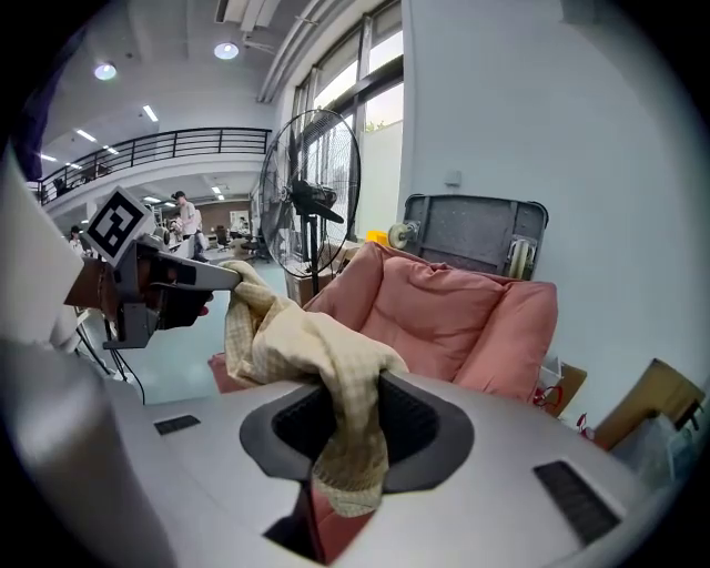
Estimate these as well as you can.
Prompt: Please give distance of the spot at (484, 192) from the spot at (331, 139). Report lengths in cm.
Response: 238.6 cm

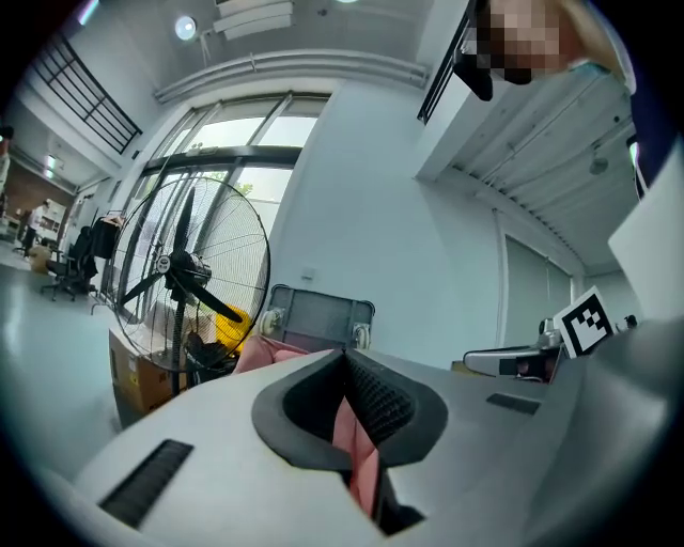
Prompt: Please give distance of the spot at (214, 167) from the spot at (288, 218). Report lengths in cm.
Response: 176.8 cm

